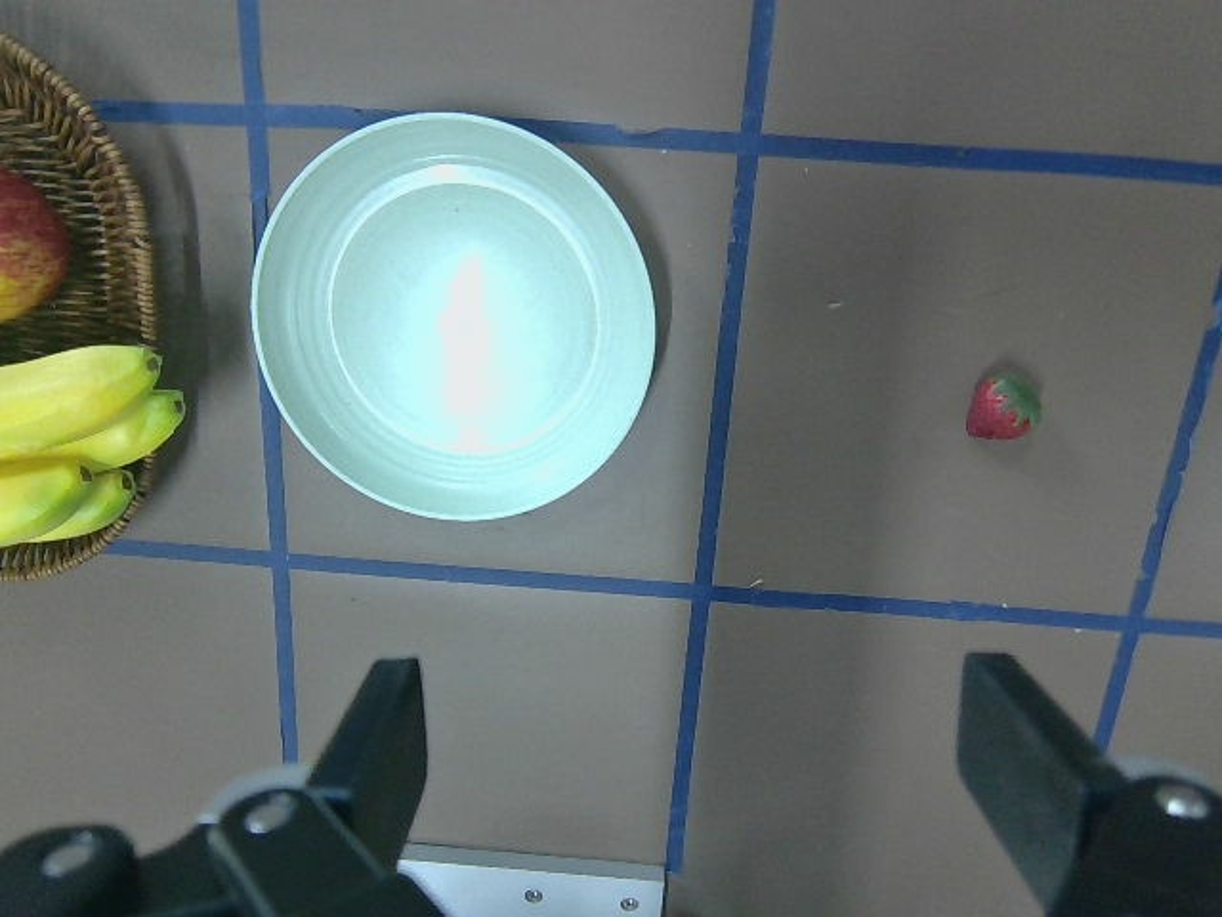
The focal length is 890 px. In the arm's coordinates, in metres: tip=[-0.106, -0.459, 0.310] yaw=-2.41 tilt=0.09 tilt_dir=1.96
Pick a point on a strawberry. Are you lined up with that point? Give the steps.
Strawberry: pixel (1003, 411)
Where the gripper would land: (680, 357)
Error right in the picture ≈ 0.154 m
Error up in the picture ≈ -0.023 m
Picture right, in the arm's axes = (cos(yaw), sin(yaw)) = (cos(-2.41), sin(-2.41)) = (-0.744, -0.668)
Picture up, in the arm's axes = (-sin(yaw), cos(yaw)) = (0.668, -0.744)
Move = error right × picture right + error up × picture up = 0.154 × (-0.744, -0.668) + (-0.023) × (0.668, -0.744) = (-0.130, -0.086) m
Target = tip + move = (-0.106, -0.459) + (-0.130, -0.086) = (-0.236, -0.545) m
Distance to move = √((-0.130)² + (-0.086)²) = 0.156 m
Lined up (within 0.02 m)? 0.156 ≥ 0.02, so no
